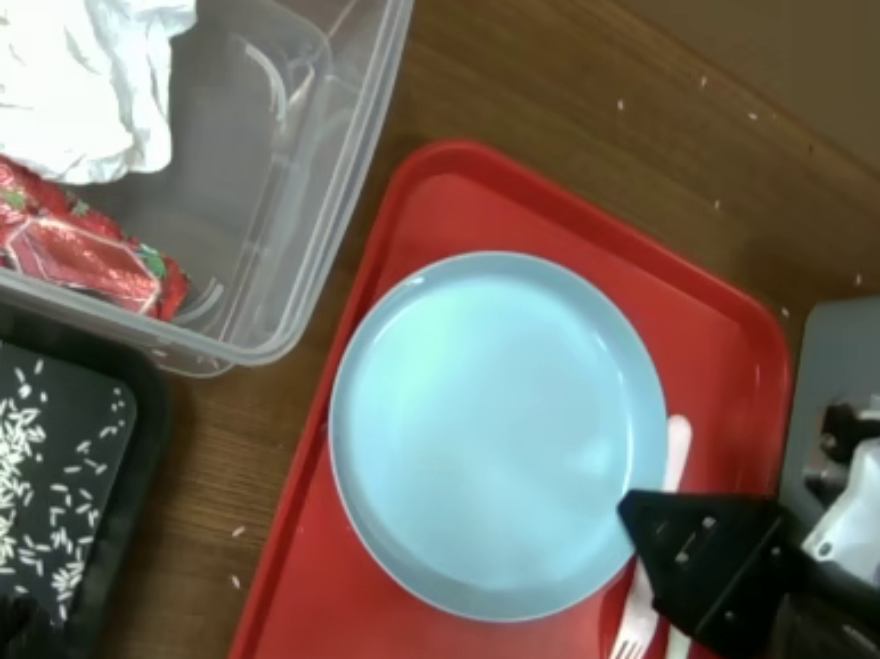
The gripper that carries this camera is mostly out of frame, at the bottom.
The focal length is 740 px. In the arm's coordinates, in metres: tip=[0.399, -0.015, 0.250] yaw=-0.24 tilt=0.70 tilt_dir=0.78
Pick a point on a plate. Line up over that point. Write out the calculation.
Plate: pixel (498, 416)
Where the gripper would land: (177, 509)
Error right in the picture ≈ 0.163 m
Error up in the picture ≈ 0.047 m
Picture right, in the arm's axes = (cos(yaw), sin(yaw)) = (cos(-0.24), sin(-0.24)) = (0.971, -0.238)
Picture up, in the arm's axes = (-sin(yaw), cos(yaw)) = (0.238, 0.971)
Move = error right * picture right + error up * picture up = 0.163 * (0.971, -0.238) + 0.047 * (0.238, 0.971) = (0.169, 0.007) m
Target = tip + move = (0.399, -0.015) + (0.169, 0.007) = (0.568, -0.008) m
Length of the move = sqrt(0.169^2 + 0.007^2) = 0.169 m
Lined up before the move (within 0.02 m)? 0.169 >= 0.02, so no
